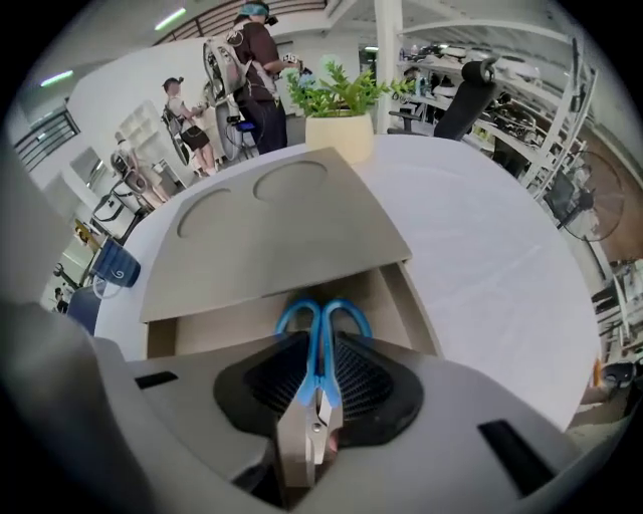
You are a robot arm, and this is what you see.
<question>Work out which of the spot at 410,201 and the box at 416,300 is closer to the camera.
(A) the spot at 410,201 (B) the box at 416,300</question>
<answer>B</answer>
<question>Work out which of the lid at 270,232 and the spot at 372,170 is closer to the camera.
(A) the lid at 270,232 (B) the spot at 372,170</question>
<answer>A</answer>
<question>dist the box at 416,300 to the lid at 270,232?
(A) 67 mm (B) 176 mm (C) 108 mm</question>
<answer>C</answer>
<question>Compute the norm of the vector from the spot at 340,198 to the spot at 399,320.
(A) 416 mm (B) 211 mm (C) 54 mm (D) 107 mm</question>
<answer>D</answer>
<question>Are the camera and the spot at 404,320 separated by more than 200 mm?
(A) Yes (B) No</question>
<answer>B</answer>
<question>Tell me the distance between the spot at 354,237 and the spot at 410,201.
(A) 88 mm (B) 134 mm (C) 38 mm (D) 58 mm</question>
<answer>B</answer>
